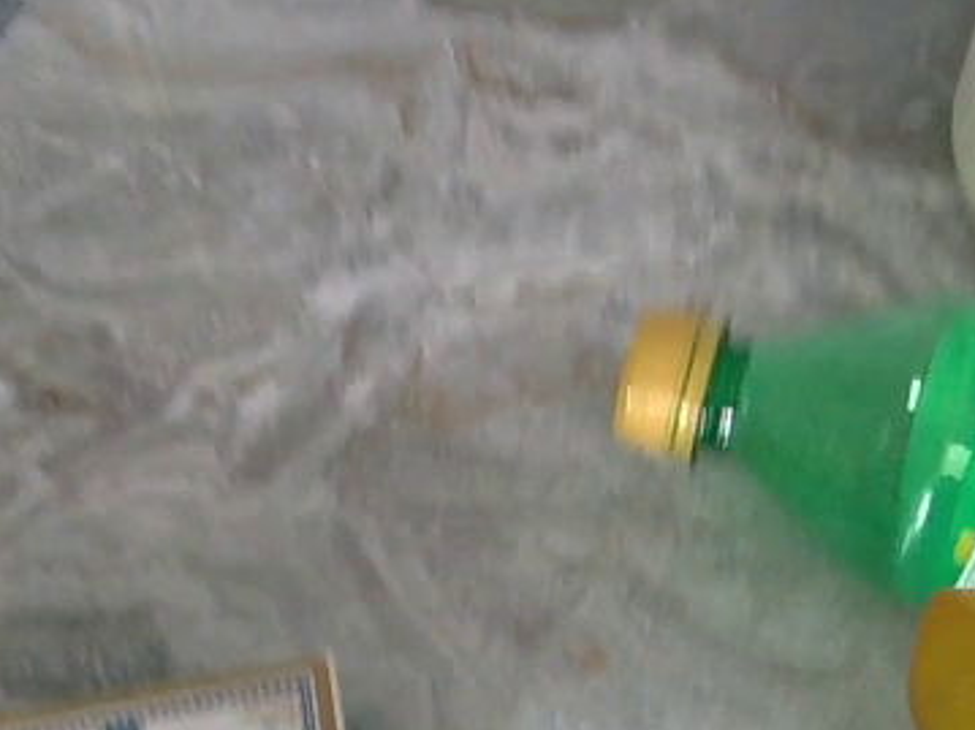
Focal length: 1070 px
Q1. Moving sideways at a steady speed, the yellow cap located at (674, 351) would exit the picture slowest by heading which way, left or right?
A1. left

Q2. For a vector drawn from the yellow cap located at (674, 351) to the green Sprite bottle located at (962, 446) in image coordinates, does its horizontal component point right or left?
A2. right

